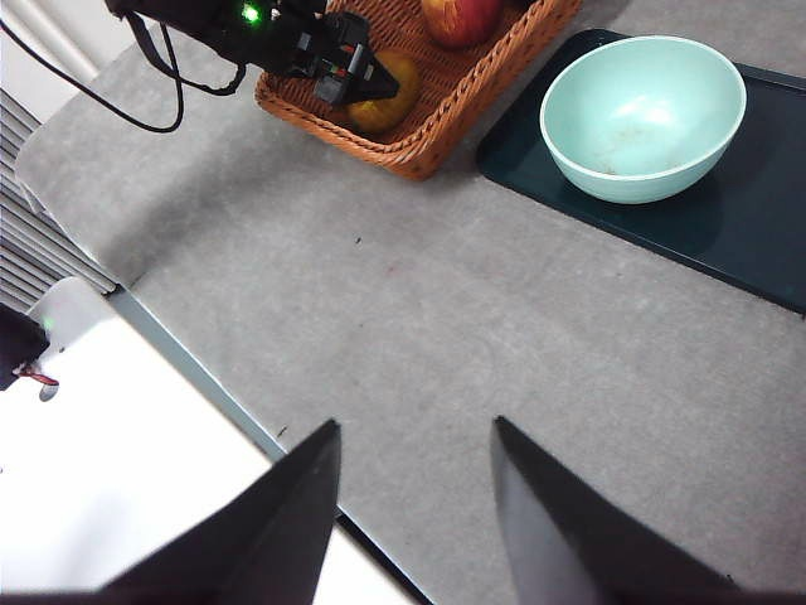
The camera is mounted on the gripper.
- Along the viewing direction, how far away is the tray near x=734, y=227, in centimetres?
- Looks like 35.7 centimetres.
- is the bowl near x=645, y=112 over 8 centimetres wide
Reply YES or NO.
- YES
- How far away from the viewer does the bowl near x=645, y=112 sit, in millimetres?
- I'd estimate 407 millimetres.
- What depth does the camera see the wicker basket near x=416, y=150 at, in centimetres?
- Approximately 39.3 centimetres.
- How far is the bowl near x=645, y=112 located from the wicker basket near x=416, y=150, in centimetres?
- Roughly 16.7 centimetres in a straight line.
